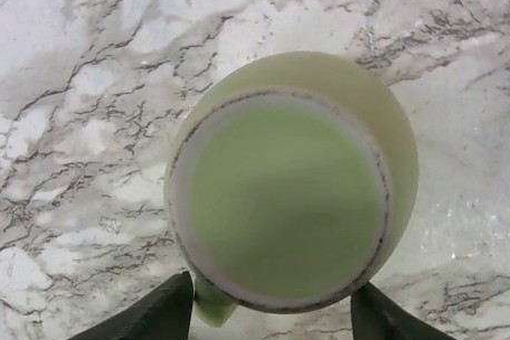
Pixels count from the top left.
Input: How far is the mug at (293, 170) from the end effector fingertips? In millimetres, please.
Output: 55
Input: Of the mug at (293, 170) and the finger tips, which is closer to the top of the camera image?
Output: the mug at (293, 170)
